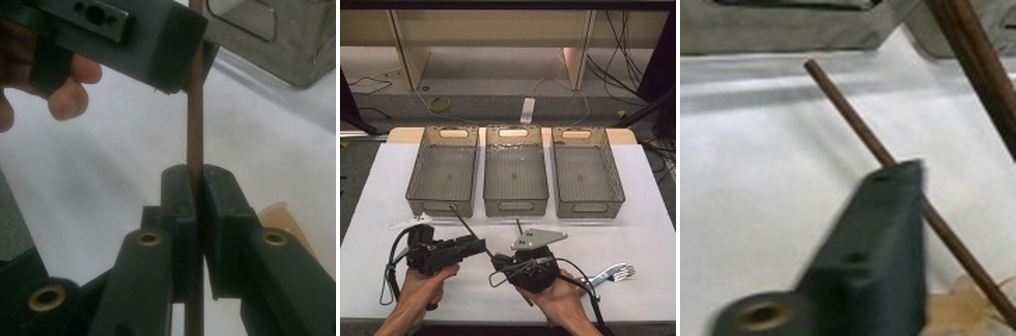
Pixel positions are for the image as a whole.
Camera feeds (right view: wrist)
[INFO] viewer distance to point column 706, row 29: 236 millimeters
[INFO] distance camera to the long brown chopstick at column 972, row 37: 77 millimeters
[INFO] sensor-to-point column 684, row 4 distance: 220 millimeters
[INFO] depth order point column 969, row 122 vs point column 808, row 221 - farther: point column 969, row 122
[INFO] Euclidean the long brown chopstick at column 972, row 37–point column 706, row 29: 175 millimeters
